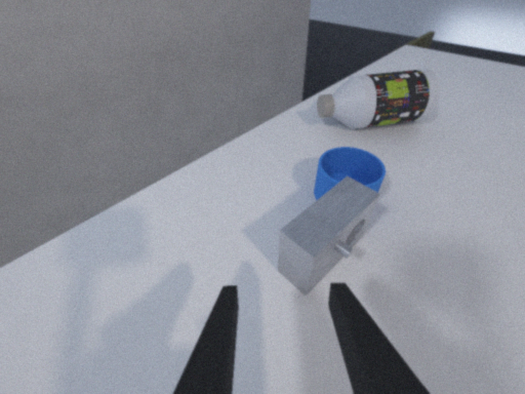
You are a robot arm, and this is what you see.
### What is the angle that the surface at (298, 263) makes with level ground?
90 deg

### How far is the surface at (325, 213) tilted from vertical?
90 deg

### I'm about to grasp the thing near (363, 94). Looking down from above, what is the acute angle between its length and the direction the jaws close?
10 deg

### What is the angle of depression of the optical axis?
45 deg

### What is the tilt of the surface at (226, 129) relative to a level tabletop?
90 deg

